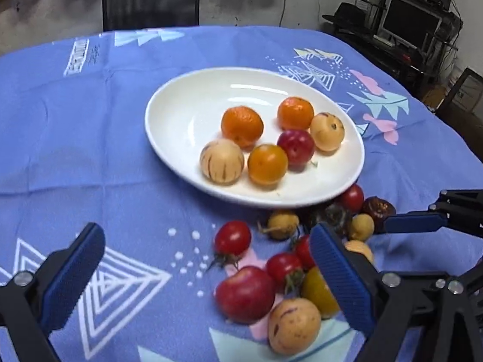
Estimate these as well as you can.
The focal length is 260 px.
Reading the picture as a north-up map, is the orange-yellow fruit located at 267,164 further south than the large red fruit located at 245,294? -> no
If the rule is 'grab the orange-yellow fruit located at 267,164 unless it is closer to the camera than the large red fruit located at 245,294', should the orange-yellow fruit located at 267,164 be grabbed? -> yes
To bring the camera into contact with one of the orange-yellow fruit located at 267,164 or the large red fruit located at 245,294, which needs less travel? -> the large red fruit
